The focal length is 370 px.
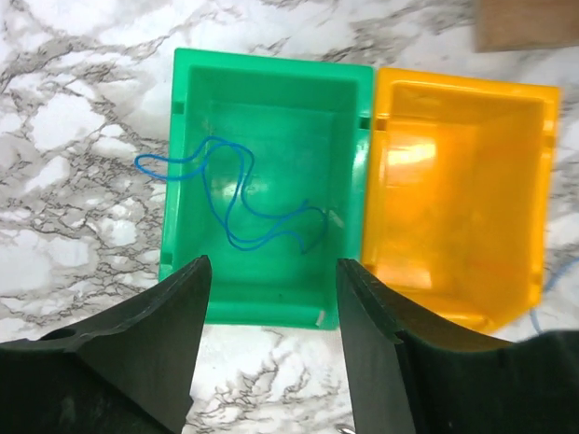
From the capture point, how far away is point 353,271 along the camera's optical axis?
0.127 meters

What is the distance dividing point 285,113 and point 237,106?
0.038 m

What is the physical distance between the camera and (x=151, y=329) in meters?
0.084

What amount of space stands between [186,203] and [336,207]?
10.4cm

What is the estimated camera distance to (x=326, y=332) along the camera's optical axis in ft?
1.000

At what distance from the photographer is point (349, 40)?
0.975ft

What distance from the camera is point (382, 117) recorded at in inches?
8.63

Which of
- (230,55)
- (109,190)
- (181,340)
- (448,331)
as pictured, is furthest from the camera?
(109,190)

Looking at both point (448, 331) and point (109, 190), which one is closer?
point (448, 331)

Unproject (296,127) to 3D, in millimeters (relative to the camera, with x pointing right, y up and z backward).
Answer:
(6, 71, -293)

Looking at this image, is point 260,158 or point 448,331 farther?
point 260,158

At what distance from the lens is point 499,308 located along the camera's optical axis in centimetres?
25.5

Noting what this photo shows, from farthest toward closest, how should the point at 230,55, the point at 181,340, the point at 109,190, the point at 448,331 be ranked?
the point at 109,190
the point at 230,55
the point at 181,340
the point at 448,331

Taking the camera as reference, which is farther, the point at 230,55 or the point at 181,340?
the point at 230,55

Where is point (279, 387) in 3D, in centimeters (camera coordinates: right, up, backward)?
(-0.9, -14.4, -30.4)

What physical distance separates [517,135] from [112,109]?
302 millimetres

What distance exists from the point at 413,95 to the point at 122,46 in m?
0.225

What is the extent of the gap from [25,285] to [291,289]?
0.699 feet

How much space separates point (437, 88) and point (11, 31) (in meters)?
0.318

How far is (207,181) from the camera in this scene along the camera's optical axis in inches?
11.42

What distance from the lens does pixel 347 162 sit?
234mm

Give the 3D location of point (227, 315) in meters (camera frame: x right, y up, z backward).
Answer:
(-0.044, -0.069, -0.258)

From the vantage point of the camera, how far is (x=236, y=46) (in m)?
0.293
